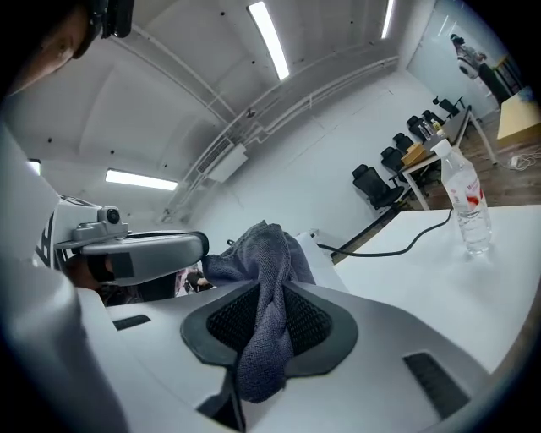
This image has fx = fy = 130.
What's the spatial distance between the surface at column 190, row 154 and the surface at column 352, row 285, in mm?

3107 millimetres

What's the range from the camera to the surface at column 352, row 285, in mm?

360 millimetres

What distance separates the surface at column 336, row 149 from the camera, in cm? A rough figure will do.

226 centimetres

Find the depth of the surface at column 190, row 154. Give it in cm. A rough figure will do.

223 centimetres

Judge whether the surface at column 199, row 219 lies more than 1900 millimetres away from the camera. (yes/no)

yes

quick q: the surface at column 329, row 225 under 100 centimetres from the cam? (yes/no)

no

